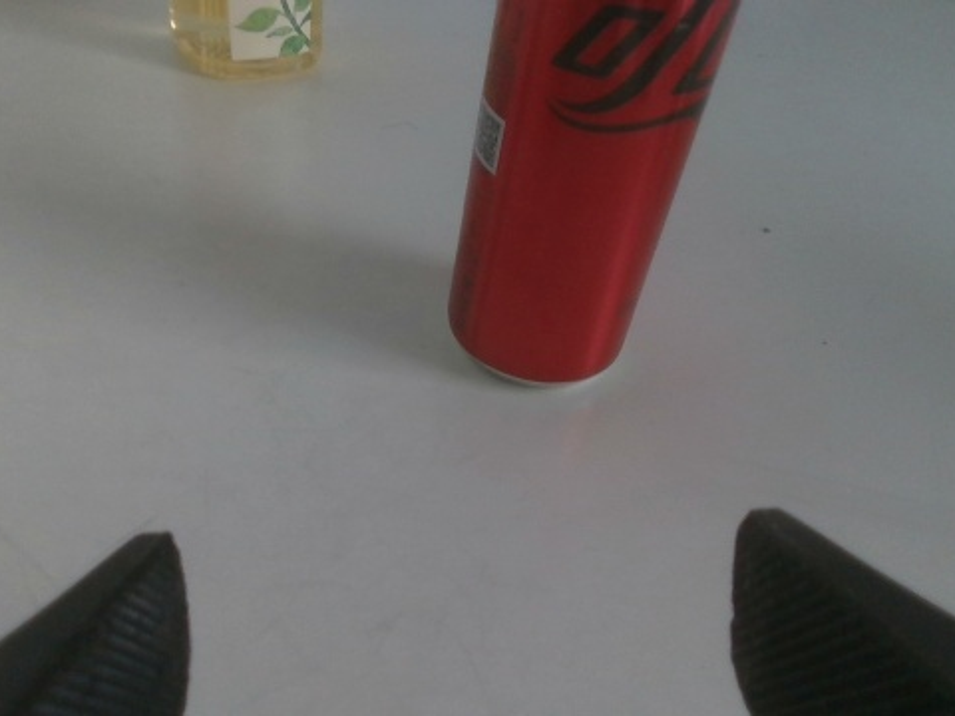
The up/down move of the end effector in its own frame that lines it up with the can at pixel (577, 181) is 3 centimeters up.
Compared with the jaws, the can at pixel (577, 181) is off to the right.
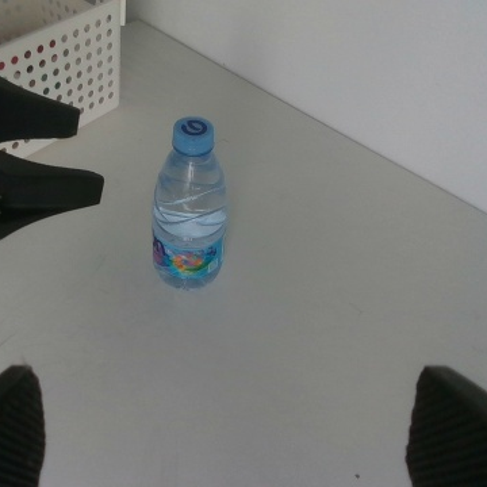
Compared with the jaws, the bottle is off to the left.
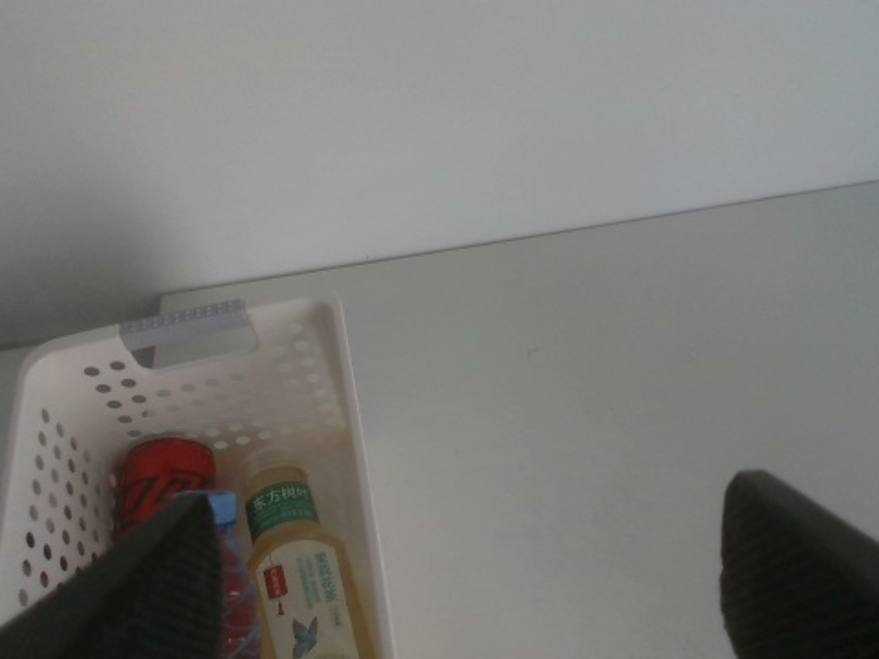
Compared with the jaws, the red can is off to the left.
